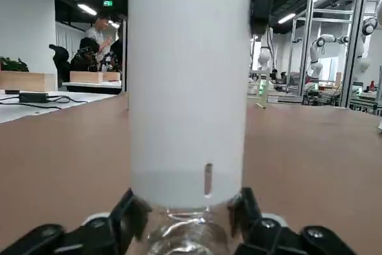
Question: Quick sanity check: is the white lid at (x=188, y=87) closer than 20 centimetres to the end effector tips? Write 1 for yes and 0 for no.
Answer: 1

